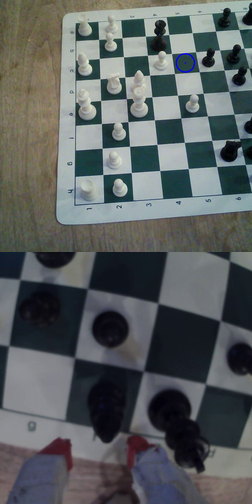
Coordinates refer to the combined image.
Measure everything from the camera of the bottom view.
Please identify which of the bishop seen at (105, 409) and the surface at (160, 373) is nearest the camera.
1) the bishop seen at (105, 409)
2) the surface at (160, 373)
1

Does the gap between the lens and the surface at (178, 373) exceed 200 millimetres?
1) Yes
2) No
2

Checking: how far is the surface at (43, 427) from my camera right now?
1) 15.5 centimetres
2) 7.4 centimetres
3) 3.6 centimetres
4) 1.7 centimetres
1

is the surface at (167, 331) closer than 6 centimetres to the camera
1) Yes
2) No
2

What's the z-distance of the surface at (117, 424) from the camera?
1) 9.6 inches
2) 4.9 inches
2

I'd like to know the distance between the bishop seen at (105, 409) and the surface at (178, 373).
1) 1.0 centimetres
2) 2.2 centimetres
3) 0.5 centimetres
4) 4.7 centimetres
4

